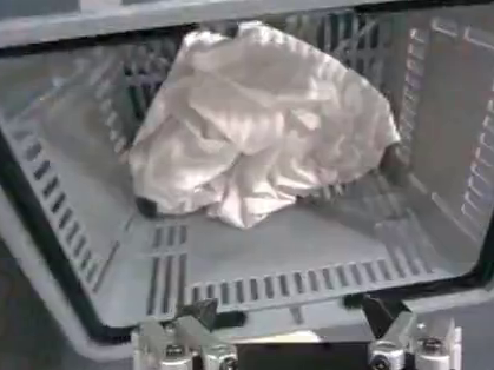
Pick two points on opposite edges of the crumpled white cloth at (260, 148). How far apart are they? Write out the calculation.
True size ≈ 23.4 cm
Opposite edges: (224, 221), (313, 47)
Size in the image = √((313 − 224)² + (221 − 47)²) = 195 px
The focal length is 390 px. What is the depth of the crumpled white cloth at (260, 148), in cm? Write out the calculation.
Depth = focal length × true size / size in the image = 390 × 23.4 / 195 = 46.8 cm
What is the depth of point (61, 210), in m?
0.367
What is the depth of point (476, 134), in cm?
40.1
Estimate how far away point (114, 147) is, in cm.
46.6
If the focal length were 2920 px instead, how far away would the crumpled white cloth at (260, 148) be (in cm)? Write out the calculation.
Depth = focal length × true size / size in the image = 2920 × 23.4 / 195 = 350.4 cm
